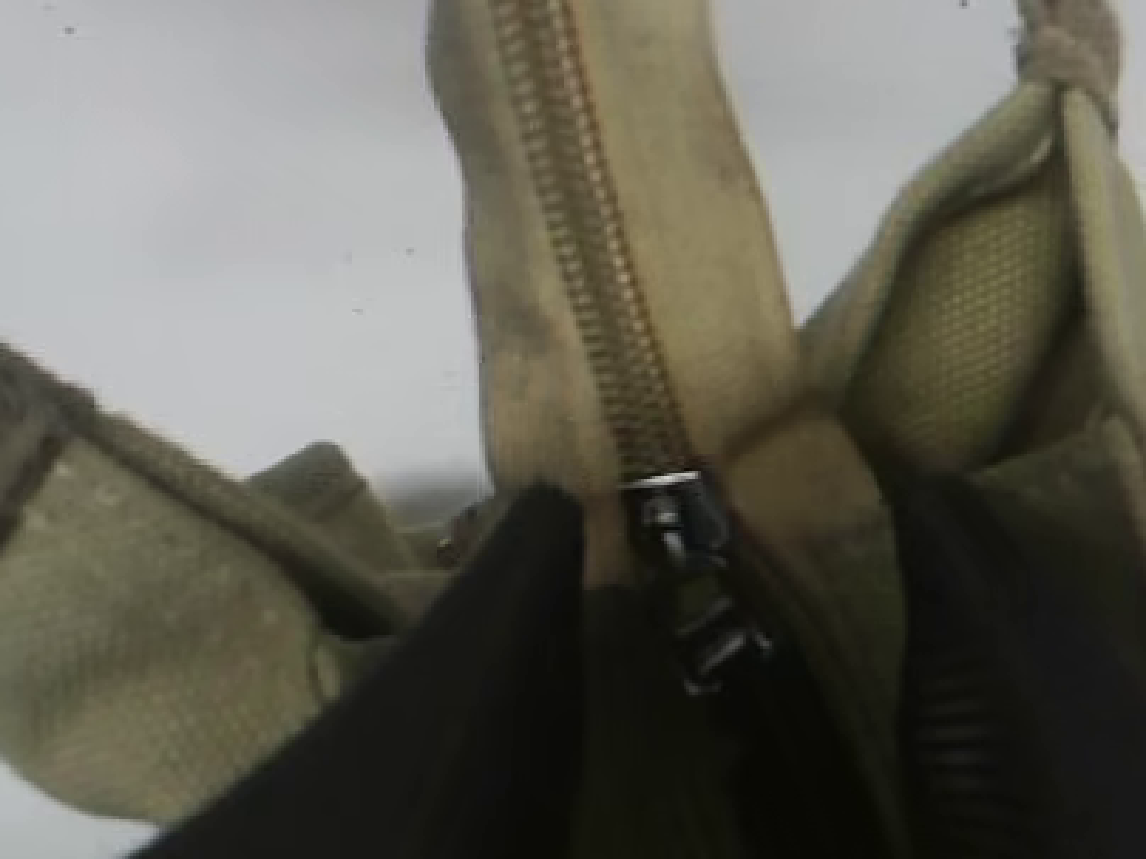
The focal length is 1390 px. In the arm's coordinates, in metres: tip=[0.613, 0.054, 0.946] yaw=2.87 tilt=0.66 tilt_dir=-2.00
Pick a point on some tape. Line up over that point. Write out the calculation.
Tape: at (565, 165)
Going straight down, the gripper lands at: (741, 603)
Gap right in the picture ≈ -0.017 m
Gap up in the picture ≈ 0.034 m
Picture right, in the arm's axes = (cos(yaw), sin(yaw)) = (cos(2.87), sin(2.87)) = (-0.963, 0.268)
Picture up, in the arm's axes = (-sin(yaw), cos(yaw)) = (-0.268, -0.963)
Move = gap right × picture right + gap up × picture up = -0.017 × (-0.963, 0.268) + 0.034 × (-0.268, -0.963) = (0.007, -0.037) m
New position = tip + move = (0.613, 0.054) + (0.007, -0.037) = (0.620, 0.017) m
Distance to move = √(0.007² + (-0.037)²) = 0.038 m
Lined up before moving (within 0.02 m)? 0.038 ≥ 0.02, so no
